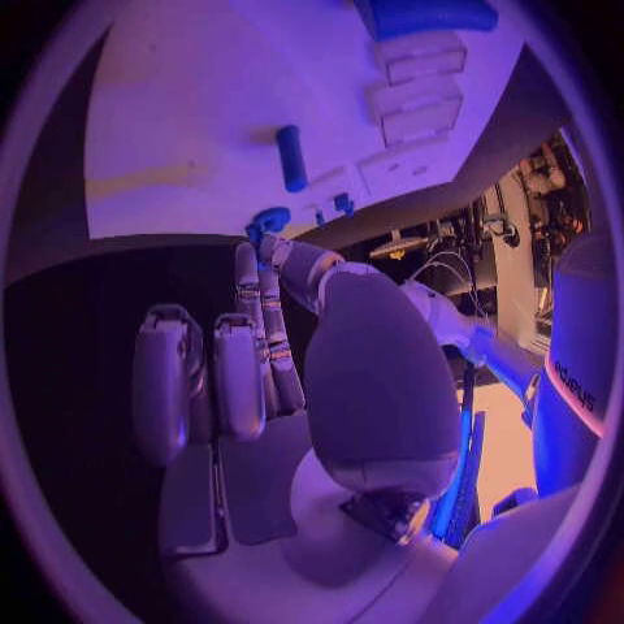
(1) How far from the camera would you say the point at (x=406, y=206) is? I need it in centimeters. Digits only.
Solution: 35.8
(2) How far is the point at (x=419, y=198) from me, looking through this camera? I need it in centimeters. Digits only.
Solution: 31.3
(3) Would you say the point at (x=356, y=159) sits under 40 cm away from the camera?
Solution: yes
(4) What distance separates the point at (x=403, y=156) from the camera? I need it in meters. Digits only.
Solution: 0.158
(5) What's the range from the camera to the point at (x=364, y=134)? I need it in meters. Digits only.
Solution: 0.126
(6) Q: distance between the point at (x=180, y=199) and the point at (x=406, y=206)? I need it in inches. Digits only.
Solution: 17.5
